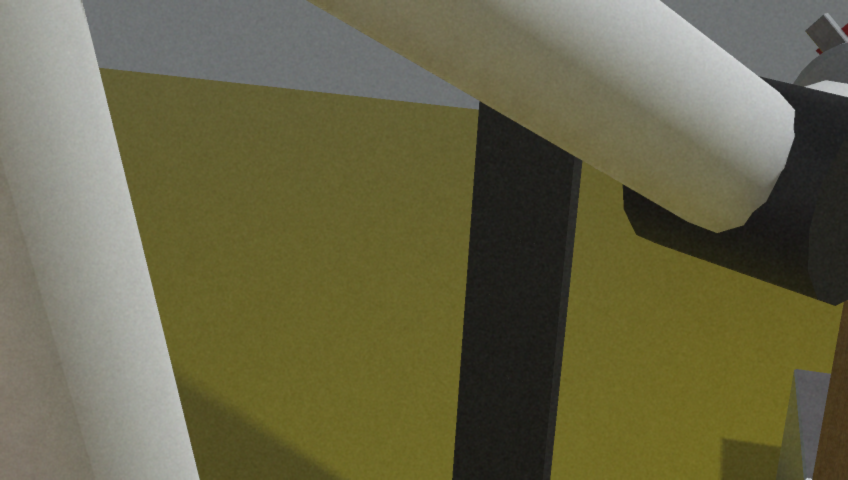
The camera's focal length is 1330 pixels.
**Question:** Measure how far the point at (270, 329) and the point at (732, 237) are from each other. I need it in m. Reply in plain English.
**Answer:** Straight line: 2.52 m.

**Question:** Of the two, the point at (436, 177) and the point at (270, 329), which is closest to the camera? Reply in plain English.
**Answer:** Should be the point at (270, 329).

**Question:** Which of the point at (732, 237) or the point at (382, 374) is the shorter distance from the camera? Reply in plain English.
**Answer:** The closer one is the point at (732, 237).

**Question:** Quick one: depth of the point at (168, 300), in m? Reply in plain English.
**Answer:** Approximately 3.07 m.

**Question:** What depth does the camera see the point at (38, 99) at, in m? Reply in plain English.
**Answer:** 0.29 m, roughly.

